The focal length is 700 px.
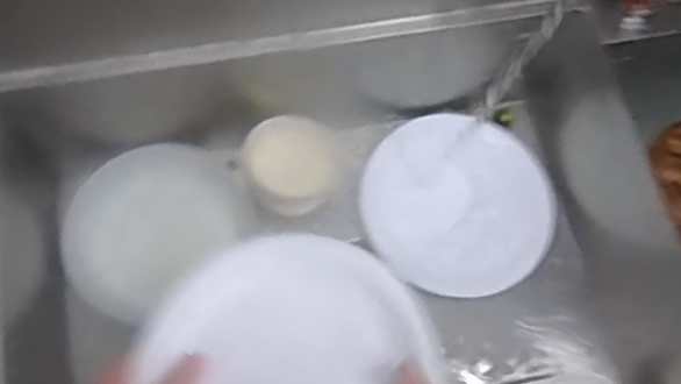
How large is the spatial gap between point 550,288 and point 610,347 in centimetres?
9.4

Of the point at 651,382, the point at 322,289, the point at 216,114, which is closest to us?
the point at 322,289

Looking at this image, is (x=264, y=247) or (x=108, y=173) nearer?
(x=264, y=247)

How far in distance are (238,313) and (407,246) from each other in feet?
1.031

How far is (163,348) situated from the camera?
545 millimetres

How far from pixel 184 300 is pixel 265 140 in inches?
11.34

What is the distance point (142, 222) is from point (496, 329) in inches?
17.30

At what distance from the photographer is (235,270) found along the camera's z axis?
560 millimetres

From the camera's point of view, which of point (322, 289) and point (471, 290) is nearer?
point (322, 289)

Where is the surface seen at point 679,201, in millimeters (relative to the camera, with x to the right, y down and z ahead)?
(351, 10, 719)

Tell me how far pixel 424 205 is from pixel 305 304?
32.5cm

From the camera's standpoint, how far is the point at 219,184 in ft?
2.863

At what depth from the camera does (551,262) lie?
2.767ft

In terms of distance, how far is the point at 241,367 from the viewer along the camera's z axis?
53.9 centimetres

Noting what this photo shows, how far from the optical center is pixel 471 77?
34.05 inches

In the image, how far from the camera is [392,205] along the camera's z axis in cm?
83.6

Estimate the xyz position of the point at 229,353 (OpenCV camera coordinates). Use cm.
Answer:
(-8.7, 12.6, 54.3)

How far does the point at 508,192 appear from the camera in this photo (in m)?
0.850

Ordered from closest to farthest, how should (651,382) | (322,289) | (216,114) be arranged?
1. (322,289)
2. (651,382)
3. (216,114)

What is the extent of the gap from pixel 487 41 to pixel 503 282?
290mm

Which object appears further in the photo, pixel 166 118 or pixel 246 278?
pixel 166 118

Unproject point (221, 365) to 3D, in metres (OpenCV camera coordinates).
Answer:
(-0.093, 0.135, 0.540)

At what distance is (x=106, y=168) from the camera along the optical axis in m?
0.805
